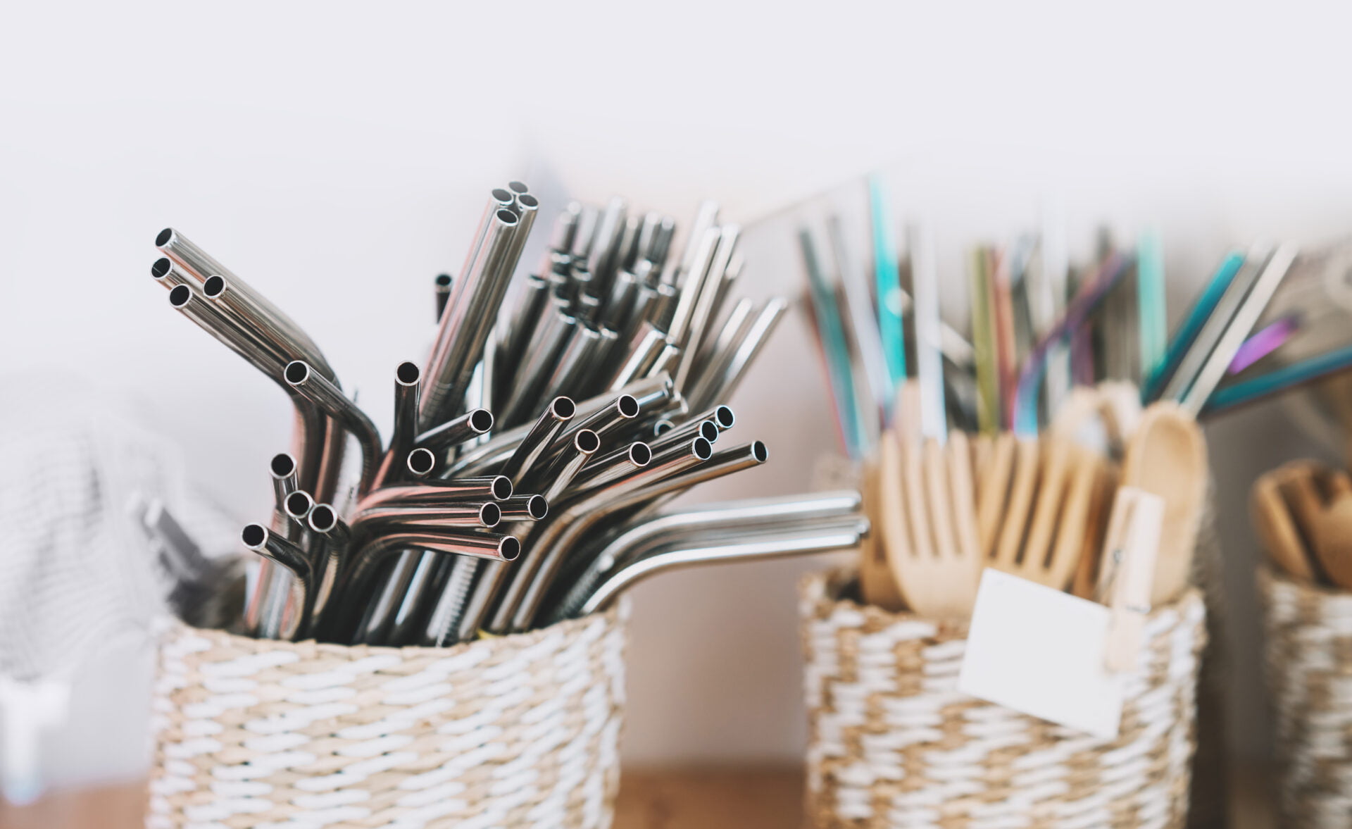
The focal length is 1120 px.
Prompt: Compute the real length of the wooden clothespin.
Options: 3.3 centimetres | 5.9 centimetres
Response: 5.9 centimetres

Prompt: Please report the distance between the lens and the wooden clothespin.
Options: 17.8 centimetres | 36.0 centimetres | 8.8 centimetres | 72.6 centimetres
Response: 36.0 centimetres

Prompt: Between the teal straw at pixel column 833, row 349 and the wooden utensil at pixel column 1171, row 480, which is at greater depth?
Options: the teal straw | the wooden utensil
Response: the teal straw

Prompt: In this image, is the wooden utensil at pixel column 1171, row 480 narrower than 1 centimetre?
Options: Yes | No
Response: No

Prompt: Between the wooden utensil at pixel column 1171, row 480 and the teal straw at pixel column 833, row 349, how far is it?
Options: 25.9 centimetres | 14.5 centimetres | 8.2 centimetres | 4.6 centimetres
Response: 14.5 centimetres

Prompt: What's the distance to the blue straw at pixel column 887, row 283 from the camera position?
Options: 46.7 centimetres | 95.0 centimetres
Response: 46.7 centimetres

Prompt: What's the as-the-crow-flies distance from the wooden clothespin at pixel column 1129, row 572 to the blue straw at pixel column 887, row 283?
Options: 25.3 centimetres | 16.1 centimetres
Response: 16.1 centimetres

